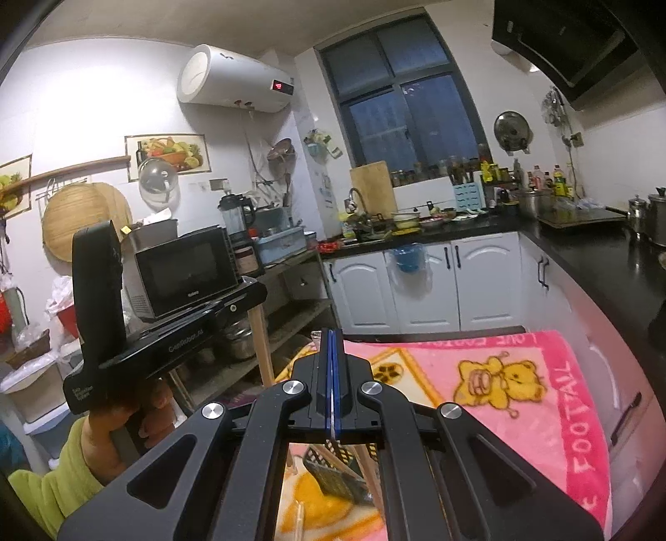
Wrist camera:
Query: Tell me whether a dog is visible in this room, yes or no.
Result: No, there is no dog visible in the room.
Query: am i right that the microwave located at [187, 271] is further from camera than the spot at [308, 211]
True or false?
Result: False
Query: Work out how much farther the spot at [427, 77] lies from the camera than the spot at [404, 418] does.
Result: 57.7 inches
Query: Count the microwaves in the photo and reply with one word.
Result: One
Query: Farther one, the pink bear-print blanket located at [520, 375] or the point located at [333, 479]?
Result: The pink bear-print blanket
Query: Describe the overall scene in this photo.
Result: This is a wide-angle view of a cluttered home kitchen with white cabinets, a dark countertop and a window above the sink area. Shelves on the left hold a microwave and other kitchenware, and a pink cloth with a cartoon bear covers a surface in the foreground. Black gripper parts fill the bottom of the view, and a hand holds a black device at the left.
